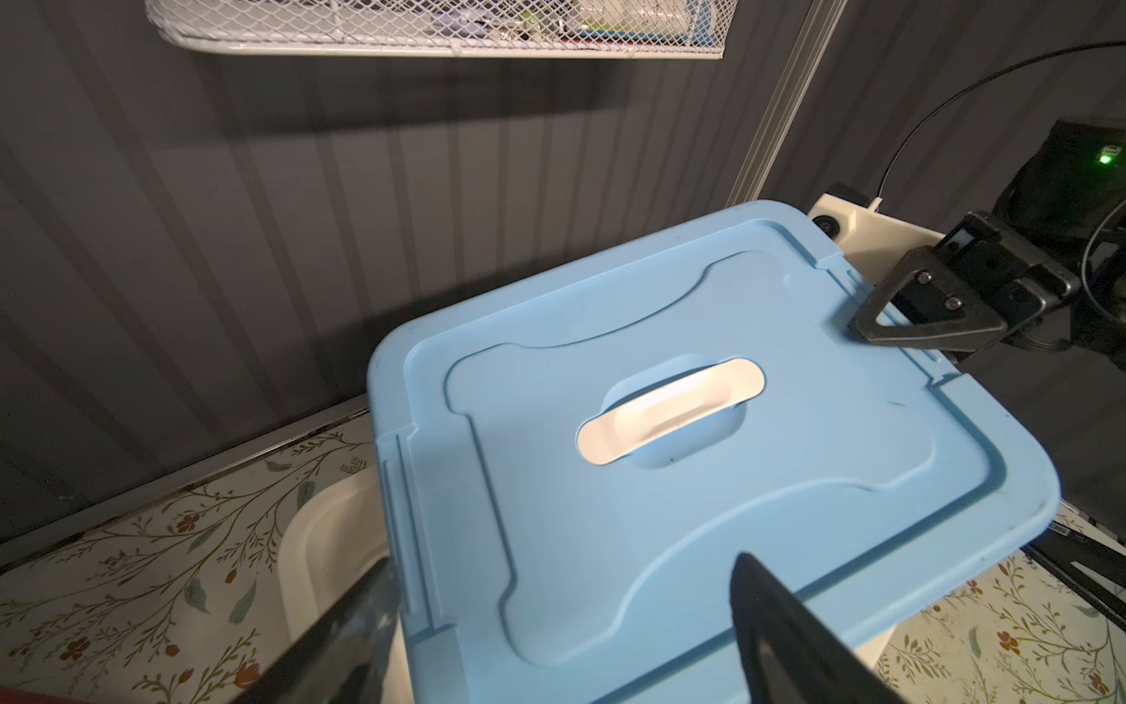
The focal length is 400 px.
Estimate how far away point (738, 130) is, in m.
0.664
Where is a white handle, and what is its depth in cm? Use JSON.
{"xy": [729, 382], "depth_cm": 22.5}
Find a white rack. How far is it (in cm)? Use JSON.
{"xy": [393, 27], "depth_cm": 20.4}
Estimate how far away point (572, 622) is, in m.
0.168
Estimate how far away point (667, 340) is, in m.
0.241
